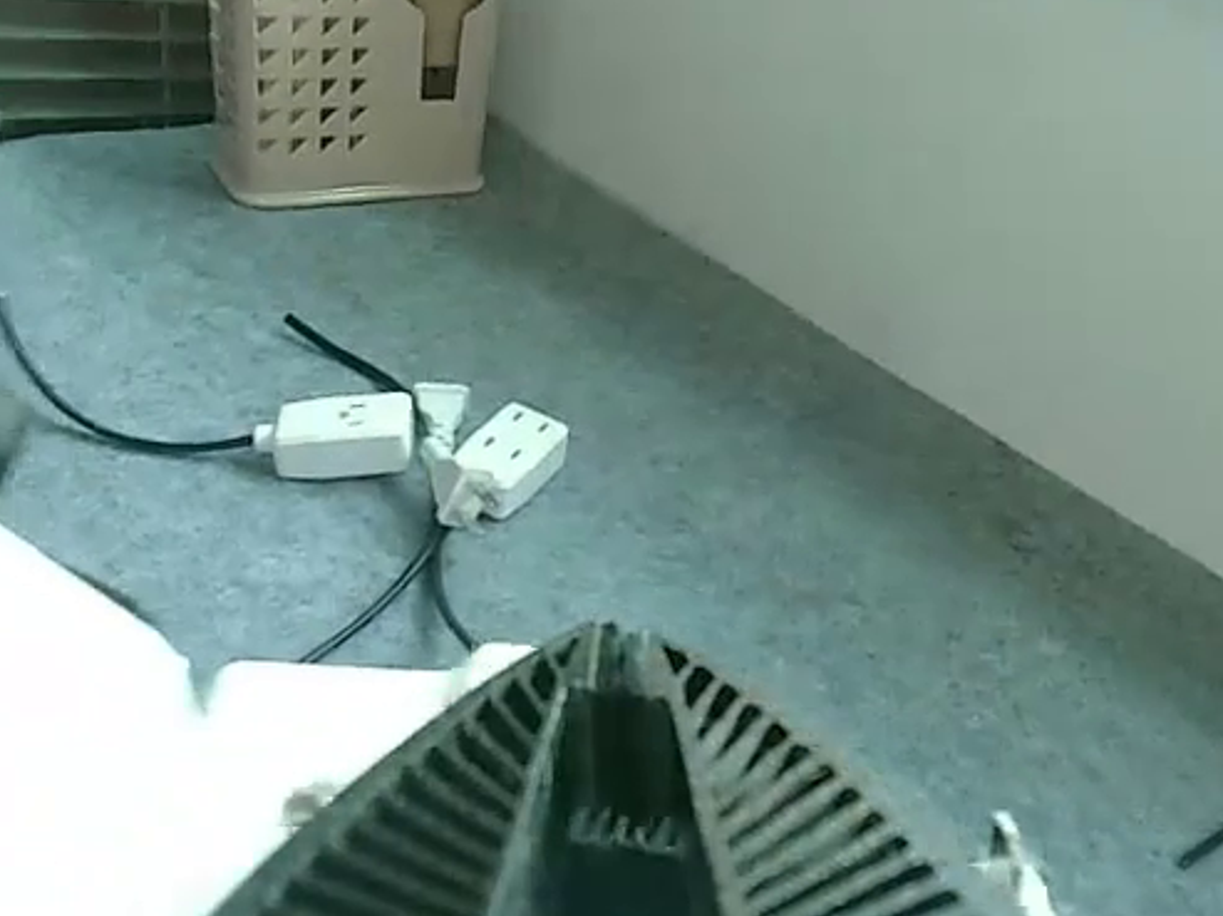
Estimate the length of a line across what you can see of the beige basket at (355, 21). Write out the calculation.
True size ≈ 18.3 cm
Edges: (212, 27), (494, 27)
Size in the image = 494 − 212 = 282 px
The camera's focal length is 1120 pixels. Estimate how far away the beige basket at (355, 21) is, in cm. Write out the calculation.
Depth = focal length × true size / size in the image = 1120 × 18.3 / 282 = 72.7 cm
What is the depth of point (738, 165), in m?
0.77
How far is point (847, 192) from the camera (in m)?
0.71
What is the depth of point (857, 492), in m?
0.59
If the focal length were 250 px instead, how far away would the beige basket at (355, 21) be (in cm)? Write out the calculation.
Depth = focal length × true size / size in the image = 250 × 18.3 / 282 = 16.2 cm
